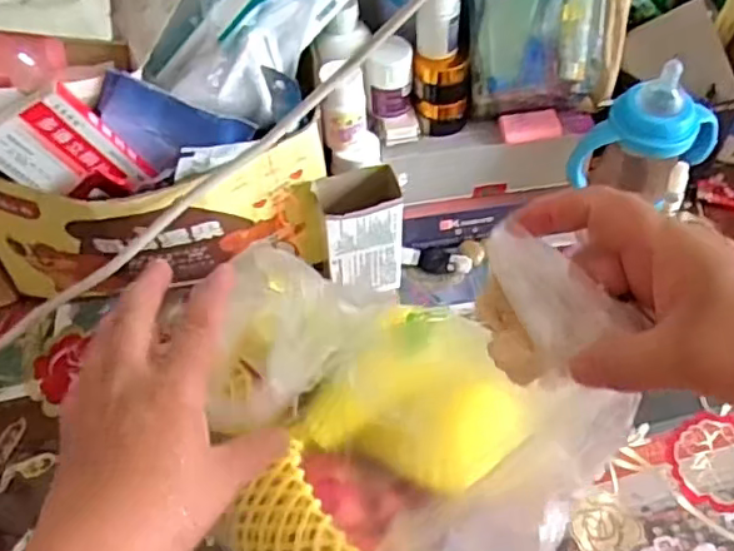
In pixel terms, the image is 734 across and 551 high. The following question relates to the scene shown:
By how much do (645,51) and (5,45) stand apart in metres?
0.503

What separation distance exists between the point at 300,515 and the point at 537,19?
0.380 m

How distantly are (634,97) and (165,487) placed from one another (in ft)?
1.472

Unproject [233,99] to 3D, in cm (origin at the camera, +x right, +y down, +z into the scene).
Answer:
(-9.0, -11.8, 48.9)

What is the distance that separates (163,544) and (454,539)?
21.8 centimetres

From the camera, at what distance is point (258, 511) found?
43.8 centimetres

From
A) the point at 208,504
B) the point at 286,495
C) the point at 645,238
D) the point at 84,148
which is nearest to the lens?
the point at 645,238

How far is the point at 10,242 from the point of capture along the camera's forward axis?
0.566m

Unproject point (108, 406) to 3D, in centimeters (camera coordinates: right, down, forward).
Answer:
(-11.3, 5.7, 31.8)

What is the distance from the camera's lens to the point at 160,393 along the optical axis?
0.312m

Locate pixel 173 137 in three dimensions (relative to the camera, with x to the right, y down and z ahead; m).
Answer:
(-0.132, -0.094, 0.497)

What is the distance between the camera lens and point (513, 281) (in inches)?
12.31

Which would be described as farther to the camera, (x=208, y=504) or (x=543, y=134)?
(x=543, y=134)

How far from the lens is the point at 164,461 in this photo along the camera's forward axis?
0.968 feet

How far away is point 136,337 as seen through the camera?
13.25 inches

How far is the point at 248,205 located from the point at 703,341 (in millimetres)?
363

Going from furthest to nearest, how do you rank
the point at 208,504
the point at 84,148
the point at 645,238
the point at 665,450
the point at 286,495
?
the point at 665,450
the point at 84,148
the point at 286,495
the point at 208,504
the point at 645,238

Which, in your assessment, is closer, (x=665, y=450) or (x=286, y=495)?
(x=286, y=495)

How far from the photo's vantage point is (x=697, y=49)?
23.70 inches

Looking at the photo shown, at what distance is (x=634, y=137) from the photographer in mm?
559

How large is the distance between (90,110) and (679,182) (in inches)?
19.10

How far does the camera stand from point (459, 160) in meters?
0.624

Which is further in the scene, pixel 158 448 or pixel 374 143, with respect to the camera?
pixel 374 143
